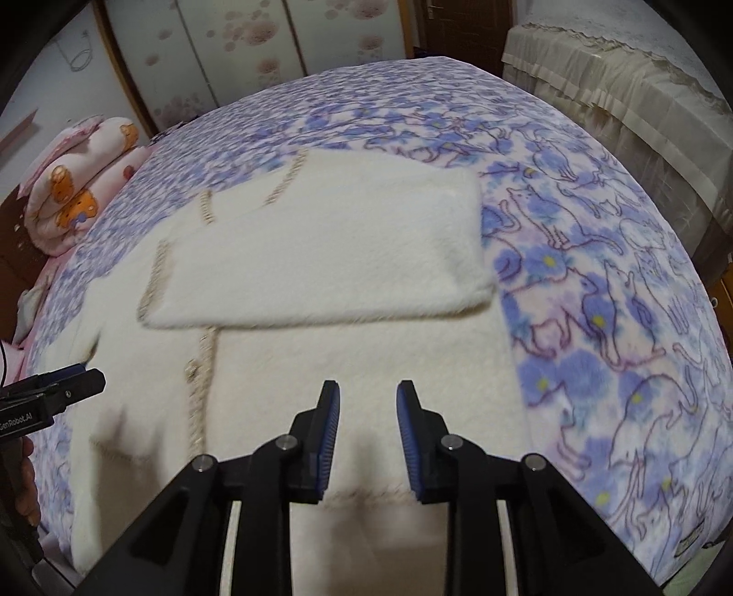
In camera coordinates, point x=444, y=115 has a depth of 0.41 meters.
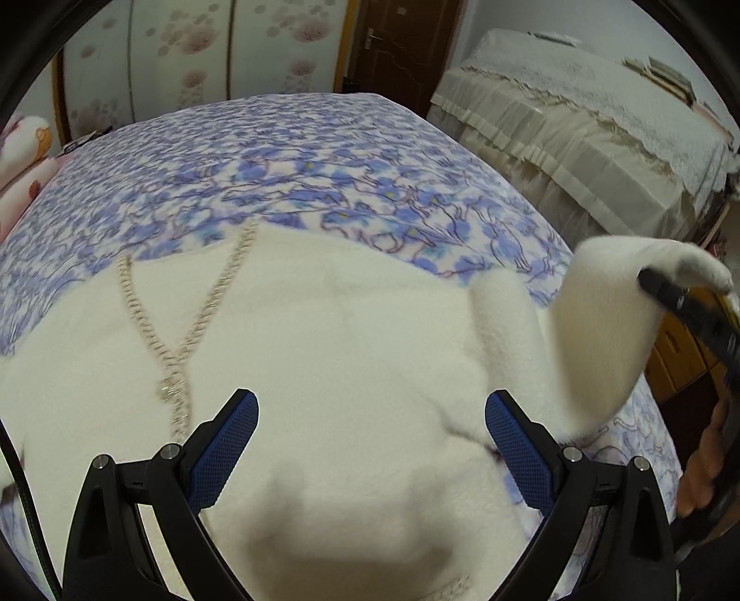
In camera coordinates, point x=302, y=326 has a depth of 0.26 meters.
